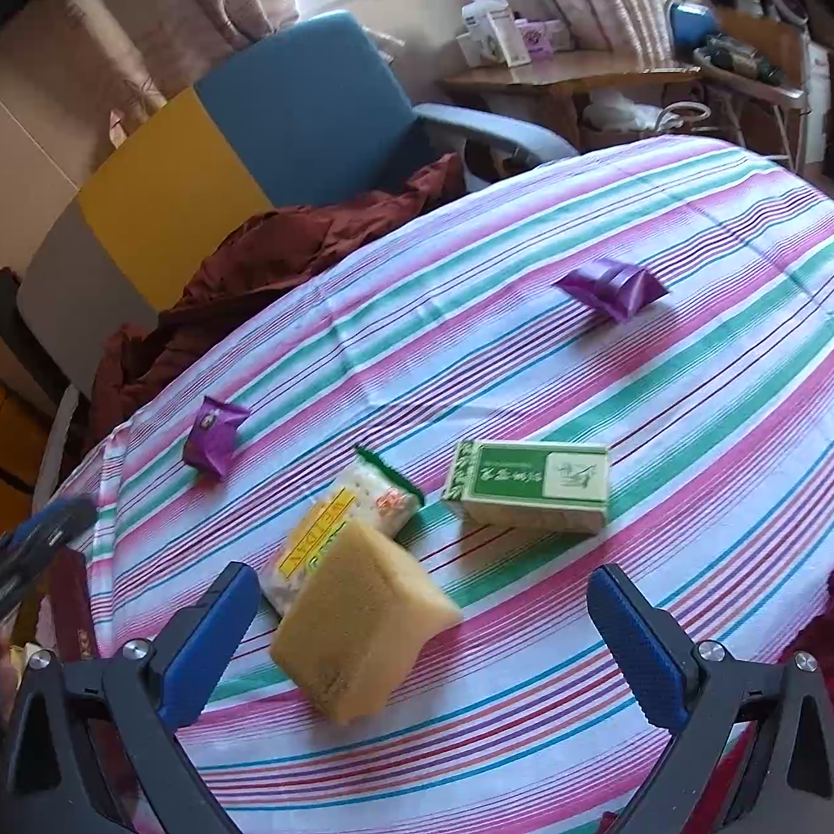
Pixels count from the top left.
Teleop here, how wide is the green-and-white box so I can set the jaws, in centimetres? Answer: 3.8 cm
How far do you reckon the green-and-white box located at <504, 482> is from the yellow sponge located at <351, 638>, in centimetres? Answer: 8.9 cm
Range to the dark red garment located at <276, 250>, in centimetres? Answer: 42.4 cm
